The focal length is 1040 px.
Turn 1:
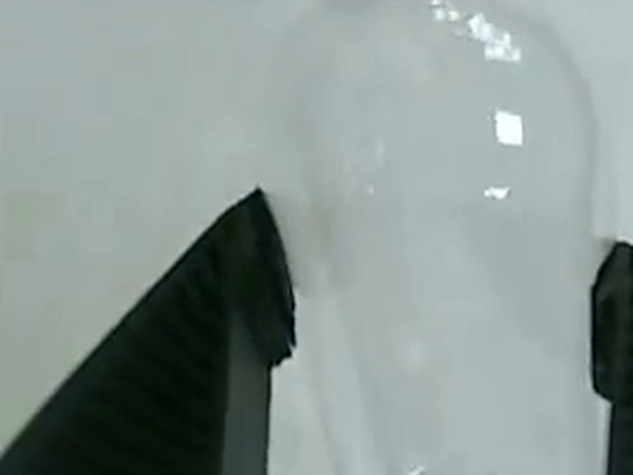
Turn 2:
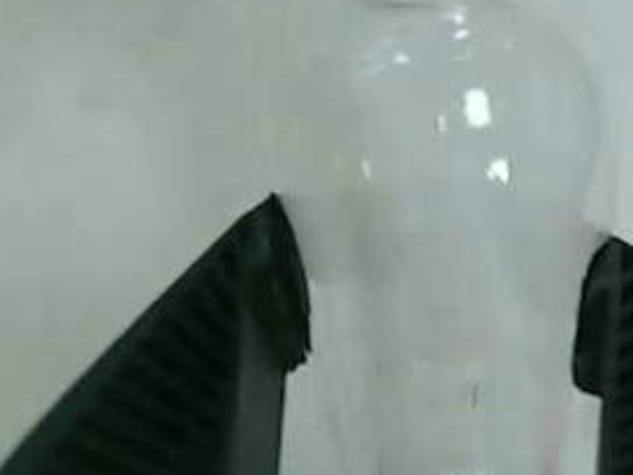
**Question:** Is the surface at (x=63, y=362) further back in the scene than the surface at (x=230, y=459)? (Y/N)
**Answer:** Y

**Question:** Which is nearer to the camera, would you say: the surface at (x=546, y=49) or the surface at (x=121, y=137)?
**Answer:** the surface at (x=546, y=49)

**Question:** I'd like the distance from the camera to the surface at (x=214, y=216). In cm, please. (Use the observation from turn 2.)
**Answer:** 21.2 cm

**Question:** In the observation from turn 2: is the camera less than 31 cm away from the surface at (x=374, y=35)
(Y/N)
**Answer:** Y

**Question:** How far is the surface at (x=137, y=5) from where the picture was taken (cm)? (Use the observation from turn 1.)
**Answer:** 21.0 cm

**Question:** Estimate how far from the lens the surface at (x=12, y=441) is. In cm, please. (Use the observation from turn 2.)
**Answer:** 23.1 cm

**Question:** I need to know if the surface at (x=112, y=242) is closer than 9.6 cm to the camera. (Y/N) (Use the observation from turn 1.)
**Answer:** N

